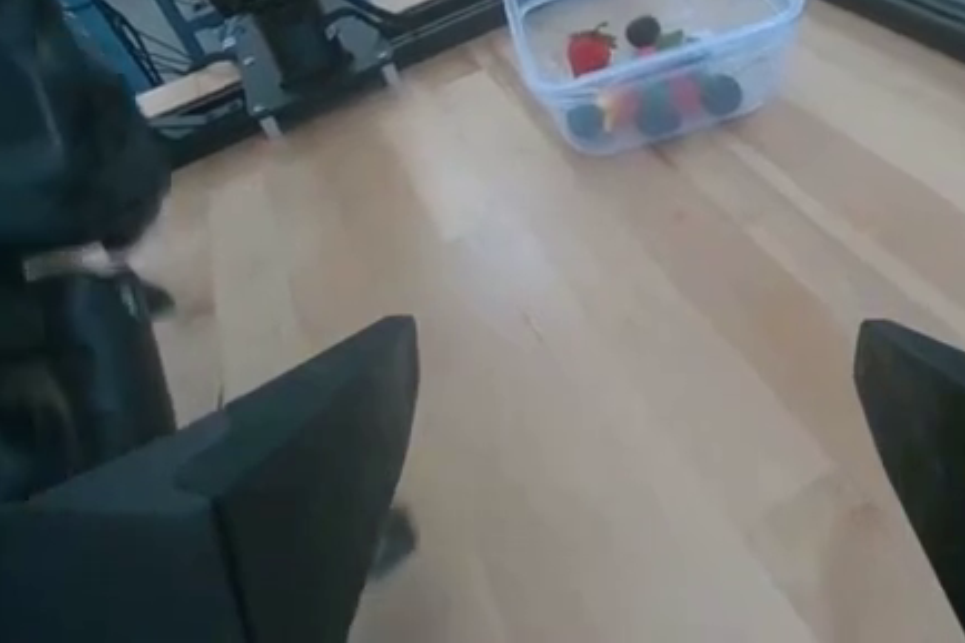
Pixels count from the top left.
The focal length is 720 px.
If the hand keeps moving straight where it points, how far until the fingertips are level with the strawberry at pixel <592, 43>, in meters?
0.439
